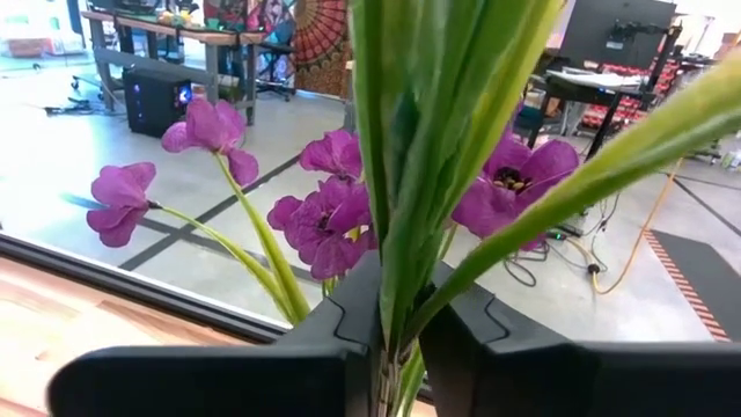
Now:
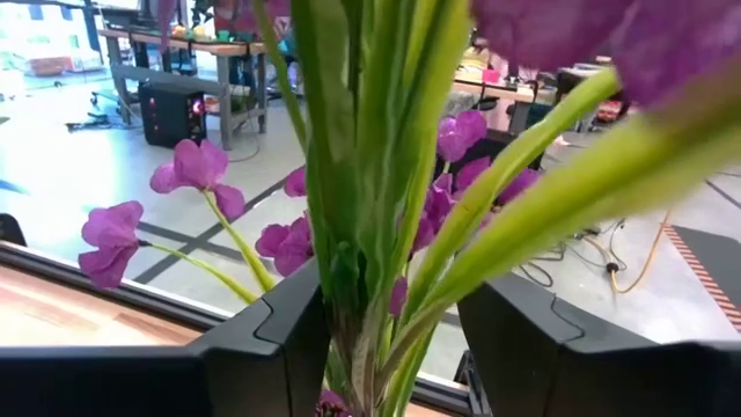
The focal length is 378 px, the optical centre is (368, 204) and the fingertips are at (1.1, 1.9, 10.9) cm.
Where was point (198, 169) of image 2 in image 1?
[212, 130]
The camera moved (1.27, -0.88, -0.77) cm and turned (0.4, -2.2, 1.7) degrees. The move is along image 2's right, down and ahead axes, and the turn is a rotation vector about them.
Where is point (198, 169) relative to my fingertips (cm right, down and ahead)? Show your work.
In image 1: (212, 130)
Lens distortion: small
Without the rotation = (212, 130) rotated by (-0.4, 2.2, -1.7) degrees = (227, 138)
Shift in y = 138 − 169 = -31 px
Pixels from centre = 138 − 204 = -66 px
Depth = (focal length × move down − pixels from centre × move ahead) / shift = (378 × (-0.88) − (-66) × (-0.77)) / (-31) = (-332.64 − 50.82) / (-31) = -383.46 / (-31) = 12.4 cm
Right of the camera = (x − centre x) × depth / focal length = (198 − 368) × 12.4 / 378 = -5.6 cm
Down from the camera = (y − centre y) × depth / focal length = (169 − 204) × 12.4 / 378 = -1.1 cm
Offset = (right, down, depth) − fingertips = (-5.6, -1.1, 12.4) − (1.1, 1.9, 10.9) = (-6.7, -3.0, 1.5) cm
Between the fingers? no
